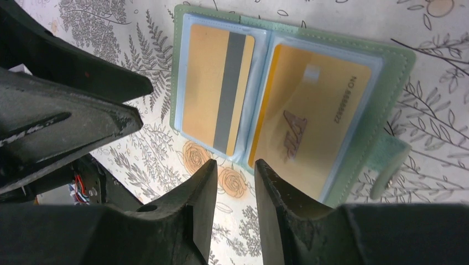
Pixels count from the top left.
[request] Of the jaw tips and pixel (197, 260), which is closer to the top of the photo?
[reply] The jaw tips are nearer the top of the photo than pixel (197, 260).
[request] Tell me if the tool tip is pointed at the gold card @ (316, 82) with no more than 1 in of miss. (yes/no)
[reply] No
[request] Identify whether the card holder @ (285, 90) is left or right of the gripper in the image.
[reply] Should be right.
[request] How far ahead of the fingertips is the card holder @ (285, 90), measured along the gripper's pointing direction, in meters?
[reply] Close to 0.028 m.
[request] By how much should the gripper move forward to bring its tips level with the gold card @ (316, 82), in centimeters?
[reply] Approx. 2.2 cm.
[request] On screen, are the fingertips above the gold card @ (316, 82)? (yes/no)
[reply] No.
